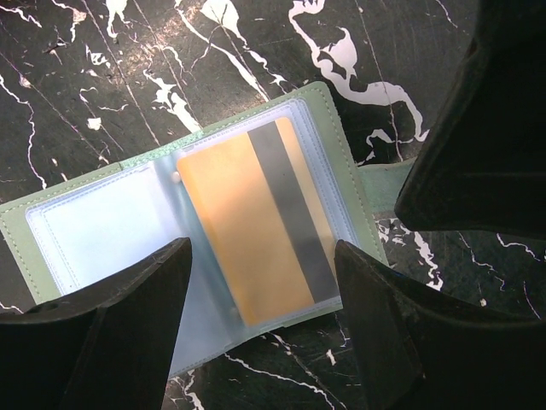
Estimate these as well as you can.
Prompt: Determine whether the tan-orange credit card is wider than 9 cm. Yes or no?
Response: No

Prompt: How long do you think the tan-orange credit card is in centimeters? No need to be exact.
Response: Roughly 9 cm

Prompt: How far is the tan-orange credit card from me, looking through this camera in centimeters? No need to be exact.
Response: Roughly 15 cm

